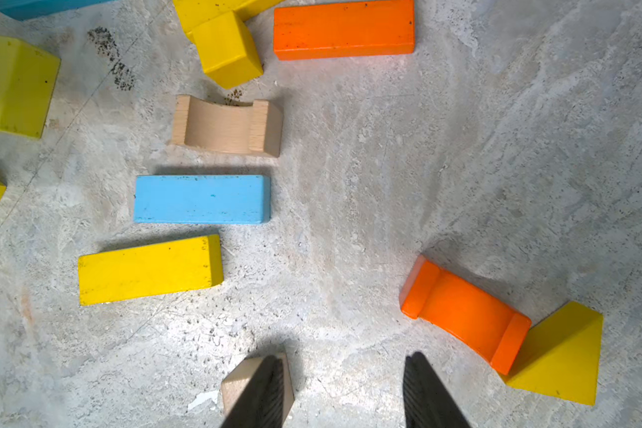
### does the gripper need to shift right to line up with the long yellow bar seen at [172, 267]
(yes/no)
No.

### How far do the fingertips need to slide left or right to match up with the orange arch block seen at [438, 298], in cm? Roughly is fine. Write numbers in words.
Right: six centimetres.

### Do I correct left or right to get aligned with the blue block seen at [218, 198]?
Left.

